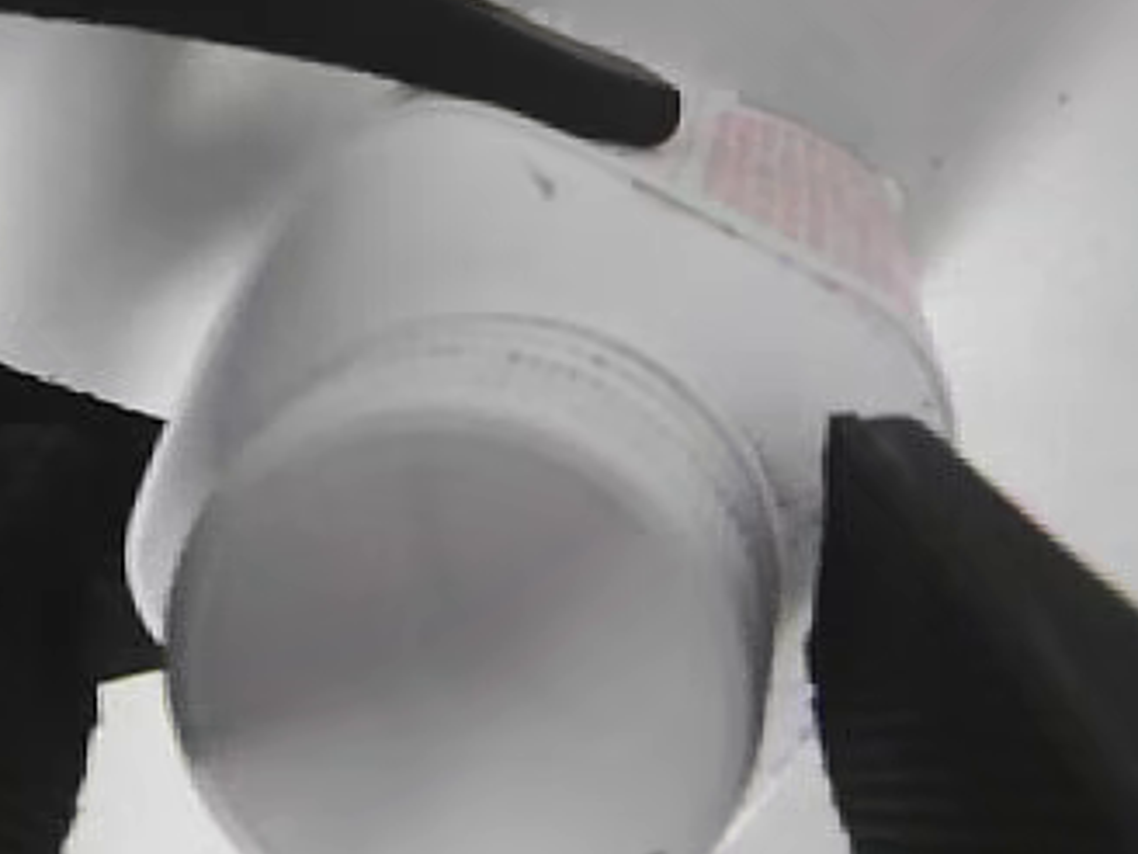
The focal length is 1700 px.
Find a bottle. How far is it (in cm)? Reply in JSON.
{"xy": [477, 536], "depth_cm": 10.5}
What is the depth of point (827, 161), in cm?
19.6
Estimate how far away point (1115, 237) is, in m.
0.213
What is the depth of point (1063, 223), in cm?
21.4
